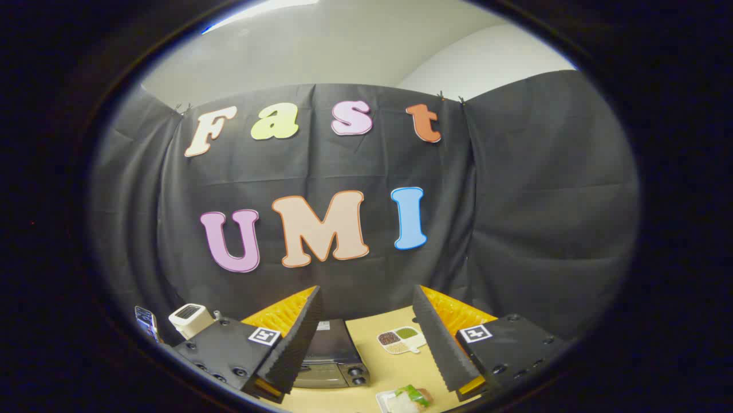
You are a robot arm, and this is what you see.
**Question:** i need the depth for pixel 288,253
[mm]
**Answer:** 673 mm

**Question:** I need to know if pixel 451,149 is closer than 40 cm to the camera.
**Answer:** no

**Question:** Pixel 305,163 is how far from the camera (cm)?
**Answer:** 71.5 cm

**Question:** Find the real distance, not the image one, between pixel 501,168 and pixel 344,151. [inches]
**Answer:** 30.7 in

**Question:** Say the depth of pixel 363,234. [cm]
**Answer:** 76.7 cm

